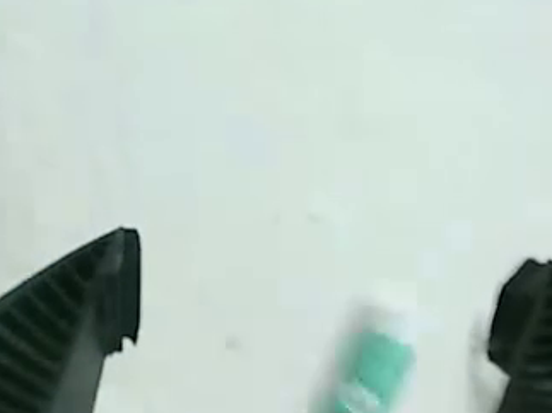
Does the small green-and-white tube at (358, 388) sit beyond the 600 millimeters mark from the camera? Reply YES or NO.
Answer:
NO
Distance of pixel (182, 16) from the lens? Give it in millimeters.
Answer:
306 millimeters
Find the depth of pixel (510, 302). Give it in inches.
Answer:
4.7 inches
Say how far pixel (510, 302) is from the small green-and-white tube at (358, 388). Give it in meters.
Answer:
0.196 meters
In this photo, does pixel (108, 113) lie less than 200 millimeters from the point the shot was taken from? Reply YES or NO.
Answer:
NO
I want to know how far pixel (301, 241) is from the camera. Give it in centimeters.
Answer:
31.5 centimeters
